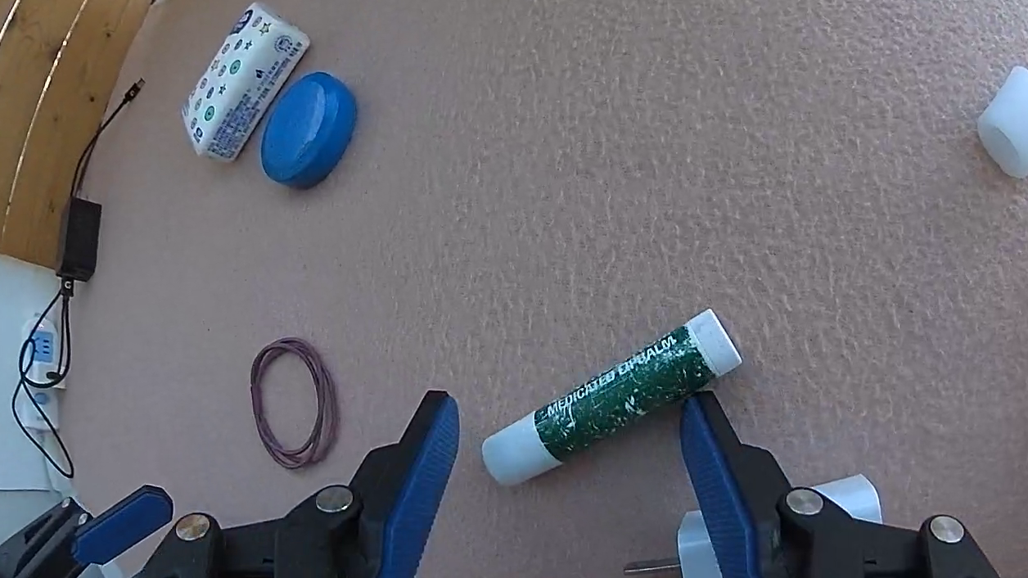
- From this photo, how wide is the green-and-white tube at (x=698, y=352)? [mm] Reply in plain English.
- I'd put it at 14 millimetres.
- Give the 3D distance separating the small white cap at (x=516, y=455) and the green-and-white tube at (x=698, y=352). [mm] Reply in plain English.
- About 53 millimetres.
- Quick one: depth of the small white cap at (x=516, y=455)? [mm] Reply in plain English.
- About 125 millimetres.
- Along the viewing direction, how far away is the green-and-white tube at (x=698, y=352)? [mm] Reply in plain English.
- The camera is 113 millimetres from the green-and-white tube at (x=698, y=352).
